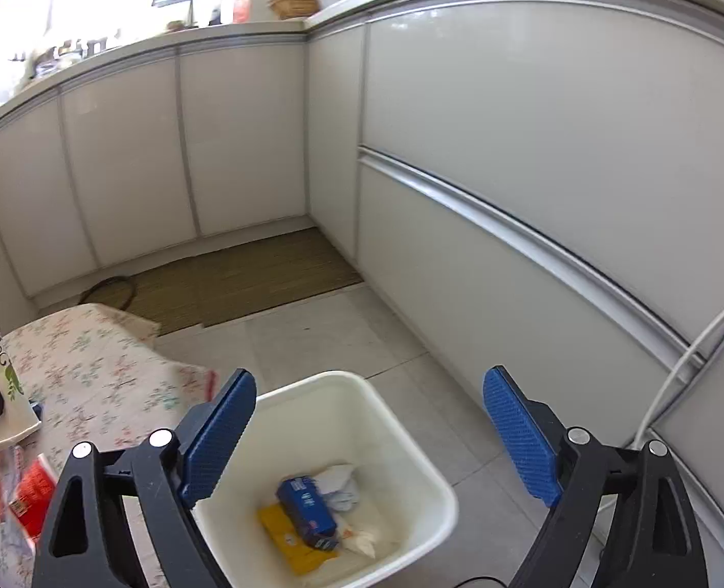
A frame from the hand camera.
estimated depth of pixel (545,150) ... 11.3 in
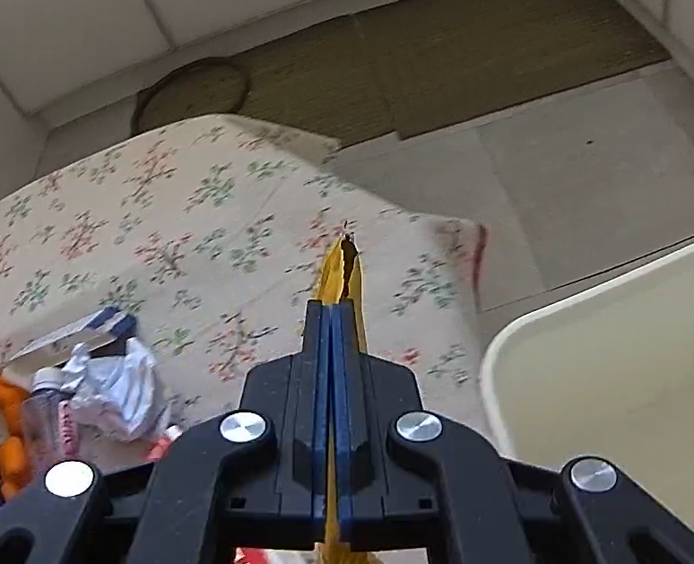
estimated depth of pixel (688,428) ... 17.2 in
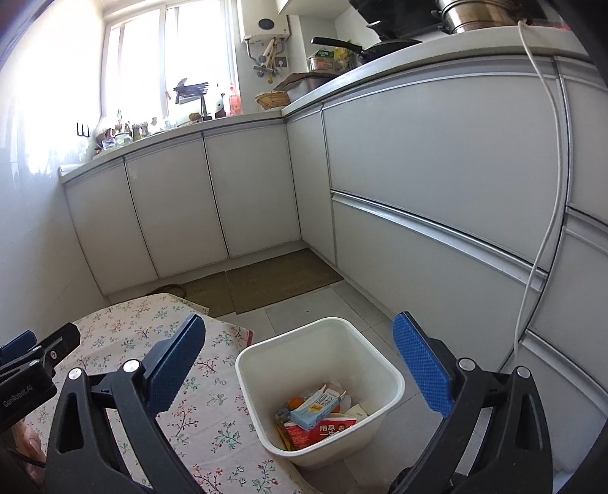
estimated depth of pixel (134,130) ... 46.3 in
